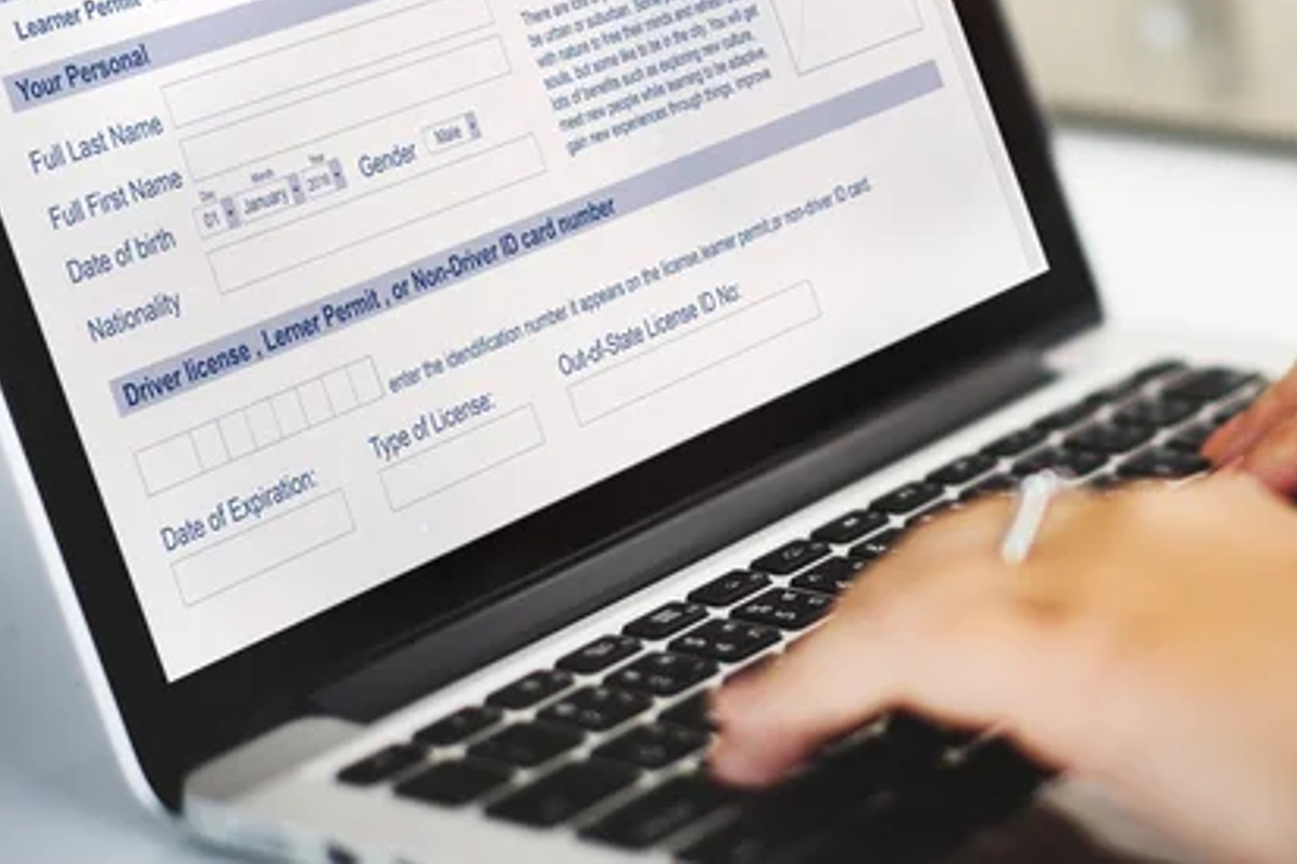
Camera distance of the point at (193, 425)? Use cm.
51.0 centimeters
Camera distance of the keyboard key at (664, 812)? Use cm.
47.3 centimeters
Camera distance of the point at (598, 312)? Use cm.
55.4 centimeters
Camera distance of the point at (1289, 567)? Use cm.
49.4 centimeters
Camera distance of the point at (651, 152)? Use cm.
56.8 centimeters
